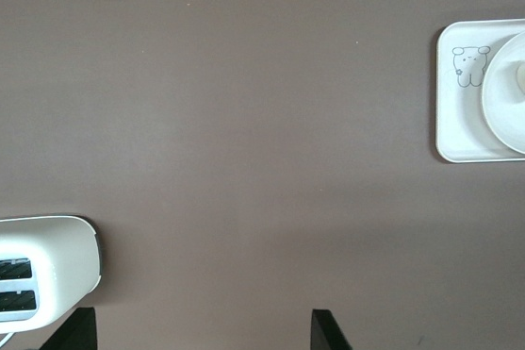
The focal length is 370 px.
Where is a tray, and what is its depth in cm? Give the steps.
Position in the image: (467, 44)
Edges: (480, 21), (480, 161)
Span in pixels = 161 - 21 = 140 px
Actual span: about 22.3 cm
Depth = focal length * actual span / span in pixels = 370 * 22.3 / 140 = 58.9 cm
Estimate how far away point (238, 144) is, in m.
0.599
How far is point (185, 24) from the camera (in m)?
0.584
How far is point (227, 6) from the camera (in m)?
0.581
